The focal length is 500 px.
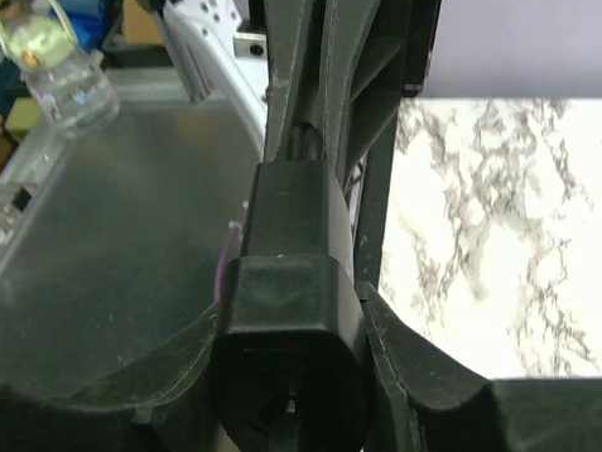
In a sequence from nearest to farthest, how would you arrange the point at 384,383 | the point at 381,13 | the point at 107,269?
the point at 384,383
the point at 381,13
the point at 107,269

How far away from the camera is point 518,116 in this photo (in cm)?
69.6

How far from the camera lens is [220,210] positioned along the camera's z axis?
0.70 m

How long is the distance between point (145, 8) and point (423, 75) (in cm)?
40.0

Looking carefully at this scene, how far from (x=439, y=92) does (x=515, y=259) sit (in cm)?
32.4

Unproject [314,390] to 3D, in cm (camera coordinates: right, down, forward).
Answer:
(0.2, 2.9, 8.7)

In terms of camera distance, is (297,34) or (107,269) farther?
(107,269)

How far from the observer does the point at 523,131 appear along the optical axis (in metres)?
0.68

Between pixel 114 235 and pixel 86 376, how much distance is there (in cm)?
20.3

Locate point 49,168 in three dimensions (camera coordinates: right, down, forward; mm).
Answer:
(-406, -93, 816)

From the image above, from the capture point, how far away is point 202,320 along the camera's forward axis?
4.45 inches

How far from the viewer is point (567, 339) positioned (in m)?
0.51

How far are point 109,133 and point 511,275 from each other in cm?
66.6

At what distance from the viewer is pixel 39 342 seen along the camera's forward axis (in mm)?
626

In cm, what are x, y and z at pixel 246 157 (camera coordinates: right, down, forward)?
(-8.1, -10.3, 74.8)

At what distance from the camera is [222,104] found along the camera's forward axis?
830 millimetres

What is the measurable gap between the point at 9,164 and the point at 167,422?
912 millimetres

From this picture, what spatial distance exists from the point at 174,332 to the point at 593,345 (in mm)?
466

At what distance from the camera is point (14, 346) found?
2.063 ft

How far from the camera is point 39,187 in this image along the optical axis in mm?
792

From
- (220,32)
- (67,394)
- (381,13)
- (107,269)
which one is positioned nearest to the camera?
(381,13)

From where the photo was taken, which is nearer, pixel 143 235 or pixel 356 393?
pixel 356 393

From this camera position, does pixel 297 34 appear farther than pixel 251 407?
Yes
